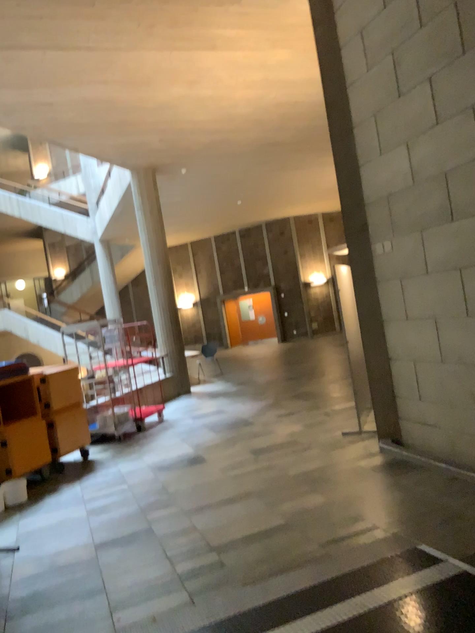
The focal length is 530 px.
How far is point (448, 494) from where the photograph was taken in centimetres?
395

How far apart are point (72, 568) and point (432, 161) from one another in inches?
164

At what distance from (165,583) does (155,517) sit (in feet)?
3.83

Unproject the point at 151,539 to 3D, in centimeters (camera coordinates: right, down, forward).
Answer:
(-67, 171, 404)

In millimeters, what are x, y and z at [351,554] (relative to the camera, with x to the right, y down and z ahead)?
(698, 1481, 3287)

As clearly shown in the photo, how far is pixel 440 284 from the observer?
4488 millimetres

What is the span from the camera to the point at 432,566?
2.97 meters

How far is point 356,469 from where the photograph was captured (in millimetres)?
4801

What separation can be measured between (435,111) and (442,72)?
11.3 inches

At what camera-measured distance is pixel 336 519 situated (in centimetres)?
384

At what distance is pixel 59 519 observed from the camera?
4.77m

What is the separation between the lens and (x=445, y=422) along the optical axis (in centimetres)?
459

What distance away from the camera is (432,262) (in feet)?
14.9

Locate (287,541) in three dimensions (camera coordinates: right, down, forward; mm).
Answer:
(331, 1548, 3625)

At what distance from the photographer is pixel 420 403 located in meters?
4.89
